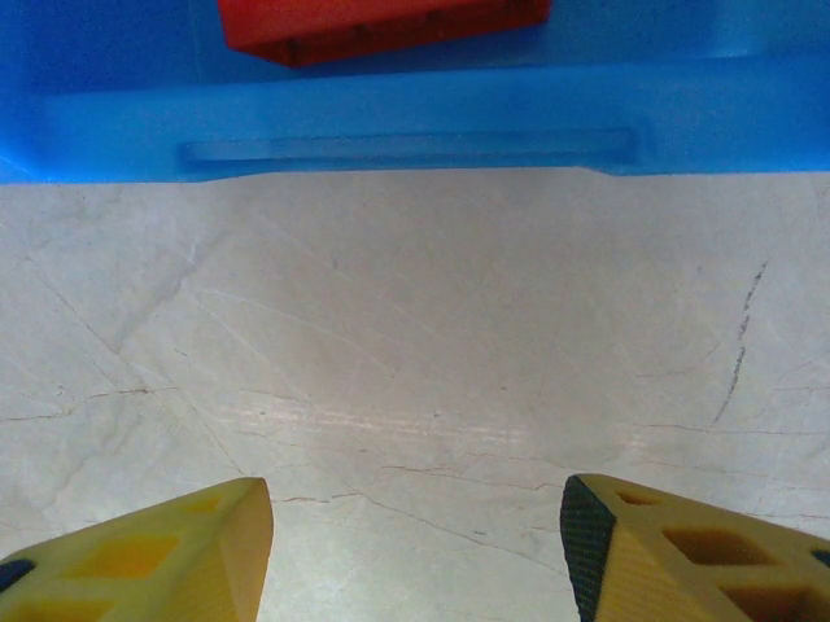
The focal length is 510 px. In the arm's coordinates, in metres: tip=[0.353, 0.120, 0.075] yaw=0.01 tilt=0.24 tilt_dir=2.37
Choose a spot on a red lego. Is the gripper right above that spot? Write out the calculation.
Red lego: at (295, 33)
Where the gripper would land: (452, 371)
Gap right in the image ≈ -0.027 m
Gap up in the image ≈ 0.084 m
Image right, in the arm's axes = (cos(yaw), sin(yaw)) = (cos(0.01), sin(0.01)) = (1.000, 0.010)
Image up, in the arm's axes = (-sin(yaw), cos(yaw)) = (-0.010, 1.000)
Move = gap right · image right + gap up · image up = -0.027 · (1.000, 0.010) + 0.084 · (-0.010, 1.000) = (-0.028, 0.084) m
New position = tip + move = (0.353, 0.120) + (-0.028, 0.084) = (0.325, 0.204) m
Length of the move = √((-0.028)² + 0.084²) = 0.089 m
Lined up (within 0.02 m)? 0.089 ≥ 0.02, so no
